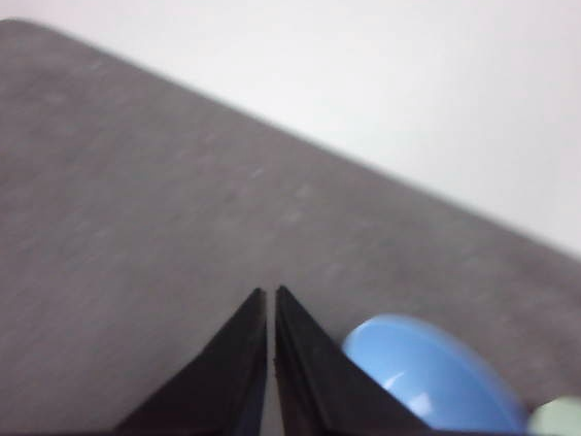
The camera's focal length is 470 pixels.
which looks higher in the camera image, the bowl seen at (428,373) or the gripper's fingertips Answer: The gripper's fingertips.
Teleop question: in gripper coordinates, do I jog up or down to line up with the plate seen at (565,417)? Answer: down
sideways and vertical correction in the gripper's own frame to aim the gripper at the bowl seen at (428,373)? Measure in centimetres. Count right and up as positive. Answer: [11.3, -17.6]
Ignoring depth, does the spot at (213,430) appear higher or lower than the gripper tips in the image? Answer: Lower.
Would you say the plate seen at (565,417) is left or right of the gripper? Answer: right
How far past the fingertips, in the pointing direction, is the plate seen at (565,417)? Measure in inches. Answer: 7.9
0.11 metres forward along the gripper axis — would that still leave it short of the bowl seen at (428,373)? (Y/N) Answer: Y.
